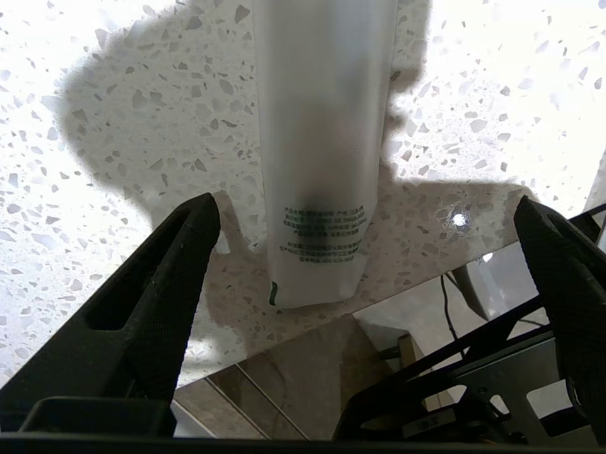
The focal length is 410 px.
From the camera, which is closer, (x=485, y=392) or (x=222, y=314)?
(x=222, y=314)

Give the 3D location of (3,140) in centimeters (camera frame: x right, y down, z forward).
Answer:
(-9.1, -2.7, 13.2)

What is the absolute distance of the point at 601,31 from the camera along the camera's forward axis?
10.6cm

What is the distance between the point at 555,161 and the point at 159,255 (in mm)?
120

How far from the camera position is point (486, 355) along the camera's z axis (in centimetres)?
26.6

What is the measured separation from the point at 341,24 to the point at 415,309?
130.4 centimetres

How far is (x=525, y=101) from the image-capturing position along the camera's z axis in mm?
116

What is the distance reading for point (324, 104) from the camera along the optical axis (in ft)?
0.331

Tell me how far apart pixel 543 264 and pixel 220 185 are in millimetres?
100

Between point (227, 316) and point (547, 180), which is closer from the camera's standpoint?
point (547, 180)

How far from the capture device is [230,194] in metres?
0.137

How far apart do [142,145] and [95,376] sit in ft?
0.258

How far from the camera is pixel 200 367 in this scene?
0.178 metres

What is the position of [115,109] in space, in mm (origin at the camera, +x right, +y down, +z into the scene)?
(-55, -35, 125)

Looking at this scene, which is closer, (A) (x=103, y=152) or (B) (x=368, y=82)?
(B) (x=368, y=82)

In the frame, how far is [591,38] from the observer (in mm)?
107

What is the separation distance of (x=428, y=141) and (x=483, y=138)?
1.7 centimetres

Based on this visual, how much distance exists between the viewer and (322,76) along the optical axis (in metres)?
0.098

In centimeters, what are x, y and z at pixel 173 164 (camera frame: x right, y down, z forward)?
(-4.0, -2.0, 13.3)

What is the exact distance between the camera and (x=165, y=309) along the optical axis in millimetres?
93

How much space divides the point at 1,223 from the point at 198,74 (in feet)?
0.293

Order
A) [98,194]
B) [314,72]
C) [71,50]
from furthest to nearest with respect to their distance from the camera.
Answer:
1. [98,194]
2. [71,50]
3. [314,72]

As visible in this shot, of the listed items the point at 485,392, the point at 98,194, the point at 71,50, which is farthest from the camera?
the point at 485,392
